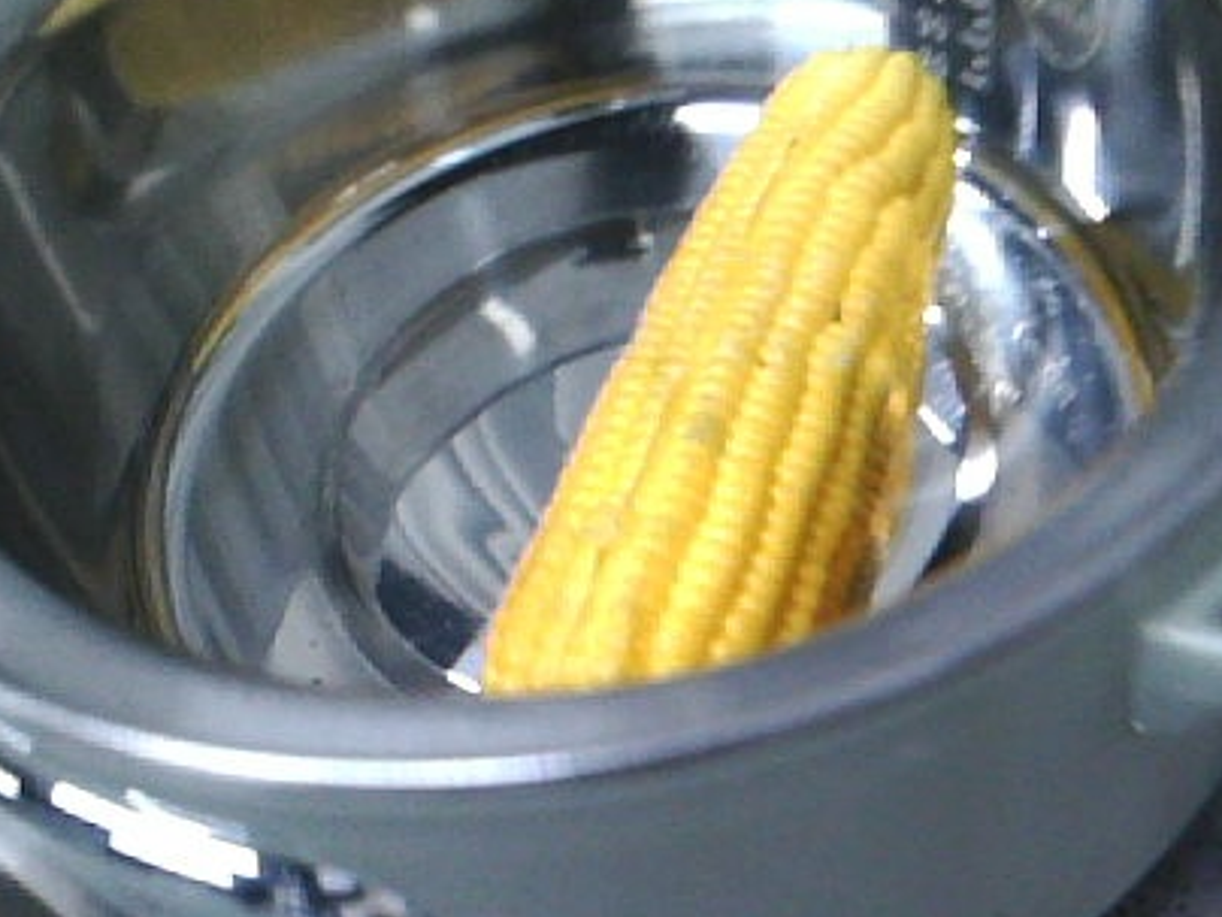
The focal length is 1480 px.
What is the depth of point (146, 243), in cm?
27.9
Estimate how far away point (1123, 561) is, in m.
0.168
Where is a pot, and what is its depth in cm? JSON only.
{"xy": [237, 282], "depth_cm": 29.6}
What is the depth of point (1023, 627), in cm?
16.4
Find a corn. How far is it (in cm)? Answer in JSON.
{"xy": [736, 476], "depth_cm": 22.3}
